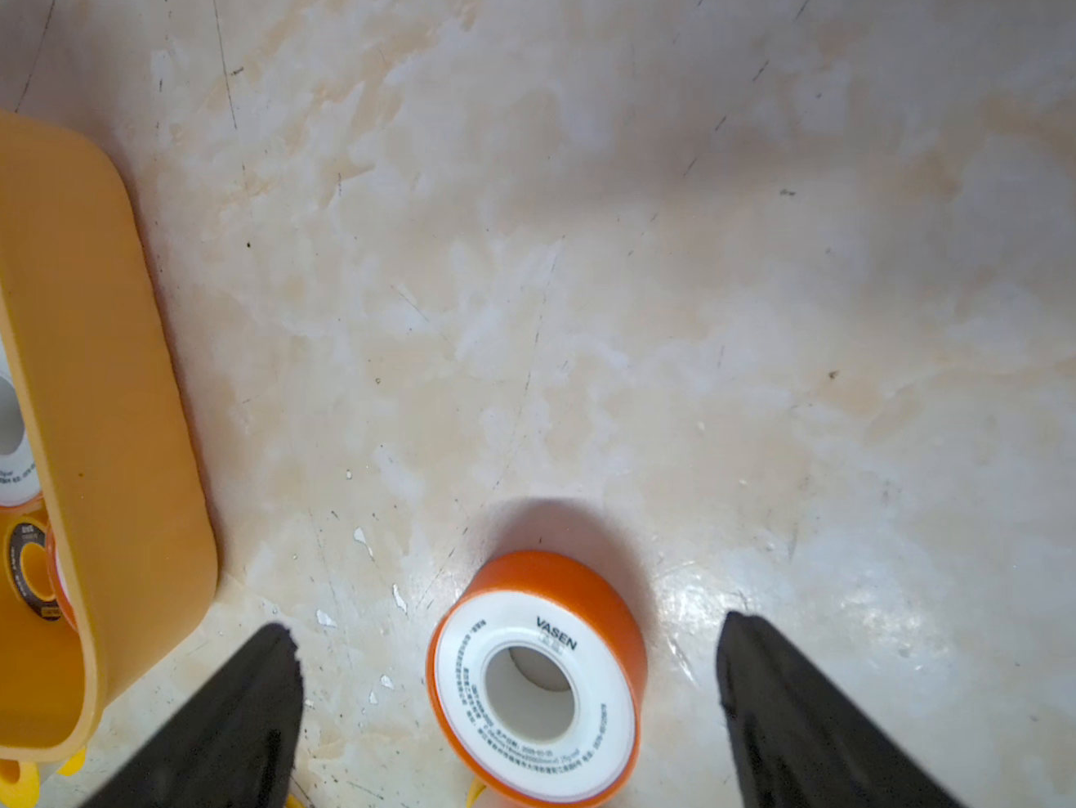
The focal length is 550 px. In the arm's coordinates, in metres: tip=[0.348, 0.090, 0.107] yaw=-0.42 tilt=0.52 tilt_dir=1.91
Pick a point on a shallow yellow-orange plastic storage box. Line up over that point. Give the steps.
Shallow yellow-orange plastic storage box: pixel (3, 684)
Spot straight below the gripper: (619, 475)
Offset right in the picture ≈ -0.267 m
Offset up in the picture ≈ -0.113 m
Picture right, in the arm's axes = (cos(yaw), sin(yaw)) = (cos(-0.42), sin(-0.42)) = (0.913, -0.408)
Picture up, in the arm's axes = (-sin(yaw), cos(yaw)) = (0.408, 0.913)
Move = offset right × picture right + offset up × picture up = -0.267 × (0.913, -0.408) + (-0.113) × (0.408, 0.913) = (-0.290, 0.006) m
Goal = tip + move = (0.348, 0.090) + (-0.290, 0.006) = (0.058, 0.096) m
Distance to move = √((-0.290)² + 0.006²) = 0.290 m
Already lined up (within 0.02 m)? 0.290 ≥ 0.02, so no
